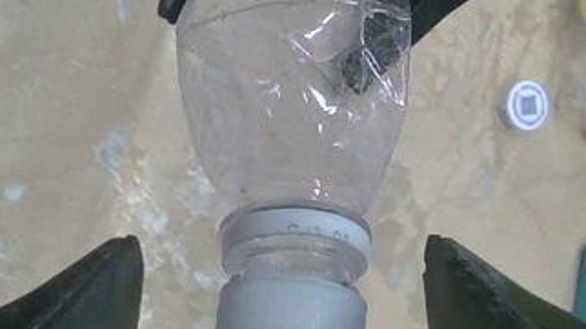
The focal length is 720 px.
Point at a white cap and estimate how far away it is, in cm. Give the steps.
Position in the image: (525, 102)
Edges: (524, 80), (524, 129)
Size in the image = 129 - 80 = 49 px
True size ≈ 2.9 cm
Depth = focal length × true size / size in the image = 720 × 2.9 / 49 = 42.6 cm
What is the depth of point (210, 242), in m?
0.356
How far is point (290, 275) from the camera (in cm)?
13.2
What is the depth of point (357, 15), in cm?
15.0
